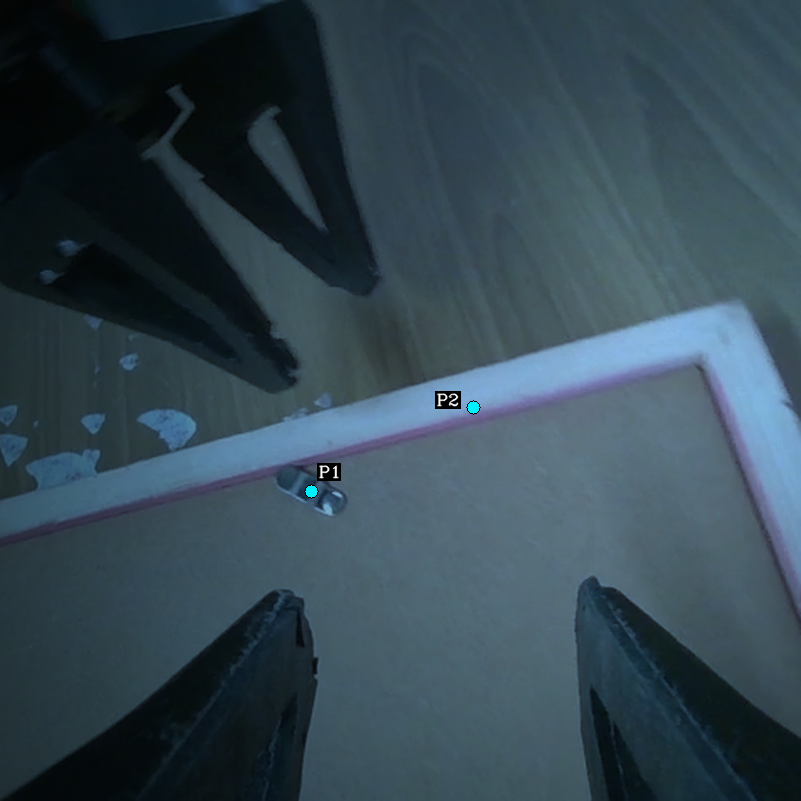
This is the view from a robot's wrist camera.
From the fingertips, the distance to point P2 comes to one hundred three millimetres.
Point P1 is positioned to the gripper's left.
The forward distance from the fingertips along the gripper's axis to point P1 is ninety-nine millimetres.
